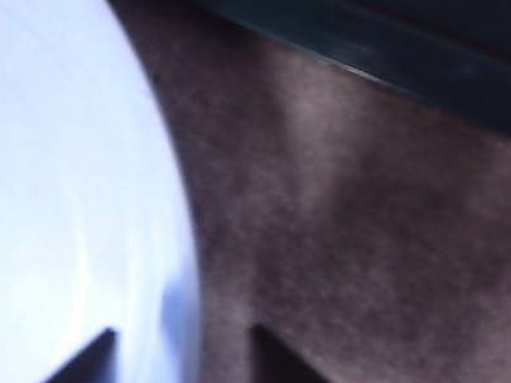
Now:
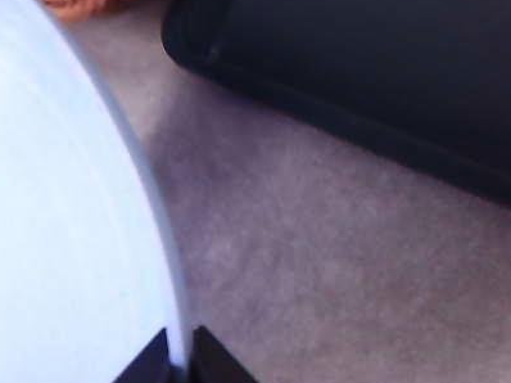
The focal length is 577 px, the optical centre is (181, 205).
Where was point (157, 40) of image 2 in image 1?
out of view
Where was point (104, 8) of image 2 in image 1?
out of view
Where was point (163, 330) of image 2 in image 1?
on the gripper
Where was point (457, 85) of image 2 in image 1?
out of view
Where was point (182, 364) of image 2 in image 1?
on the gripper
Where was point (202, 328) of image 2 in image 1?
on the gripper
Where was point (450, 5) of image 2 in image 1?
out of view
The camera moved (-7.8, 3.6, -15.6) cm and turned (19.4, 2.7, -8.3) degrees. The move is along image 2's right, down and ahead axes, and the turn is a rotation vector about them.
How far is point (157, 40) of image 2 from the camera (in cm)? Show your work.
Same point in image 1: out of view, so can't triangulate
Depth ~ 34.4 cm
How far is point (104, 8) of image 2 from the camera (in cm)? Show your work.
Same point in image 1: out of view, so can't triangulate
Depth ~ 31.0 cm
